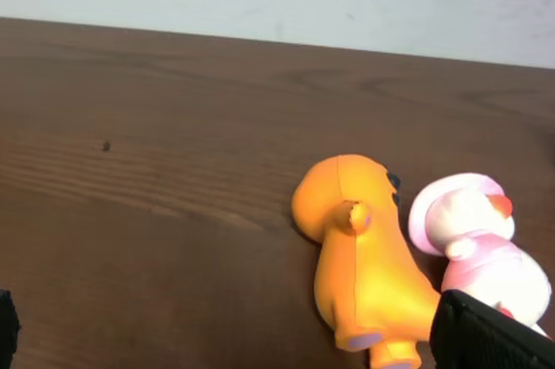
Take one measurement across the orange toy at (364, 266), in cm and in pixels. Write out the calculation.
Physical size ≈ 5.5 cm
Endpoints: (315, 285), (408, 251)
Size in the image = sqrt((408 - 315)^2 + (285 - 251)^2) = 99 px
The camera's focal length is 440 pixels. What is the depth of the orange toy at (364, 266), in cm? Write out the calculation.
Distance = focal length * physical size / size in the image = 440 * 5.5 / 99 = 24.4 cm
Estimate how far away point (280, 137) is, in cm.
42.1
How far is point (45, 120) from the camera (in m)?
0.440
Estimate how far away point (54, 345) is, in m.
0.252
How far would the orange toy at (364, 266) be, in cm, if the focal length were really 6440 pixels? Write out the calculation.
Distance = focal length * physical size / size in the image = 6440 * 5.5 / 99 = 357.8 cm
